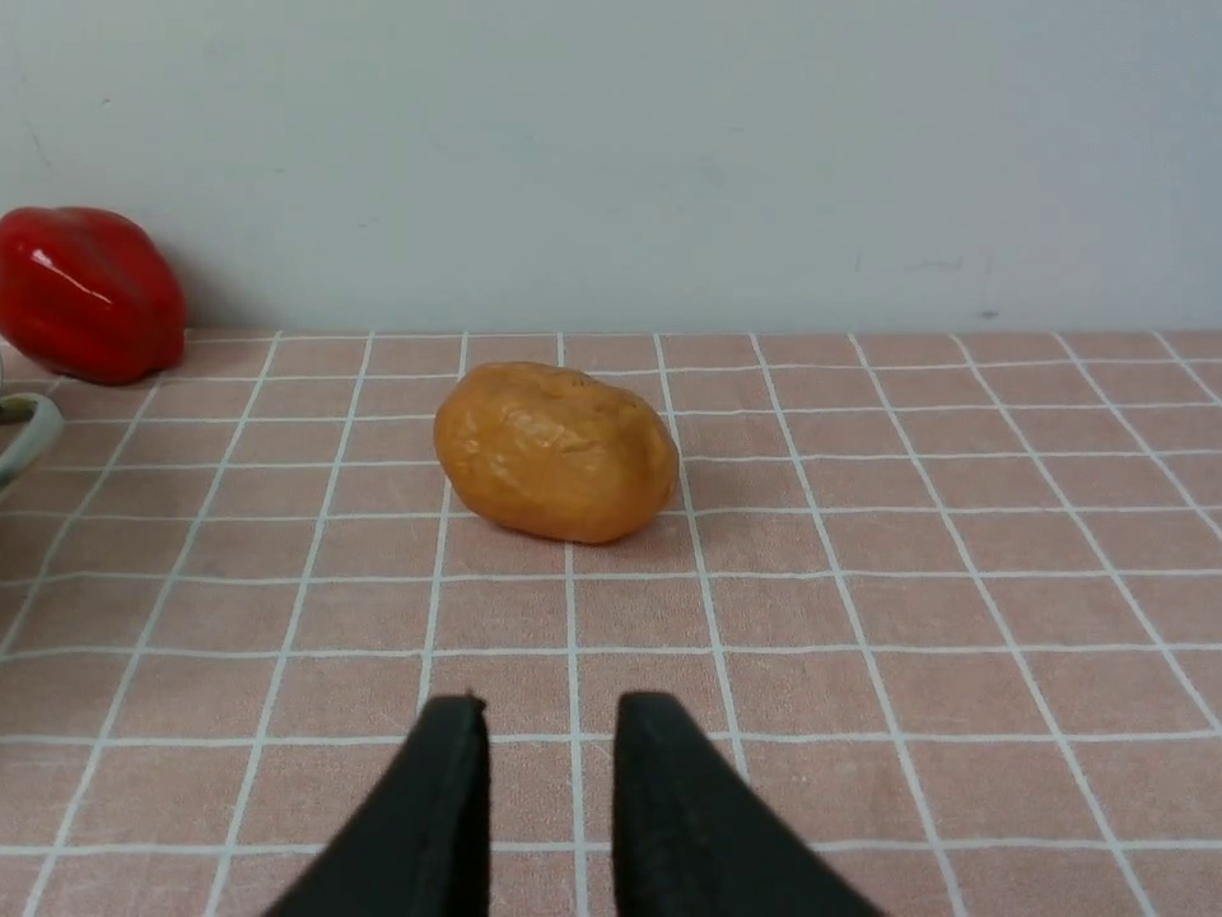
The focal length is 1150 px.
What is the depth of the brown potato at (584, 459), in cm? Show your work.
Physical span: about 8.4 cm
Edges: (433, 425), (676, 481)
Span in the image = sqrt((676 - 433)^2 + (481 - 425)^2) = 249 px
Depth = focal length * physical span / span in the image = 1150 * 8.4 / 249 = 38.8 cm
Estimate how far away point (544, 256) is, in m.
0.533
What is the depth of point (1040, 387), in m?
0.490
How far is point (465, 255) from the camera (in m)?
0.534
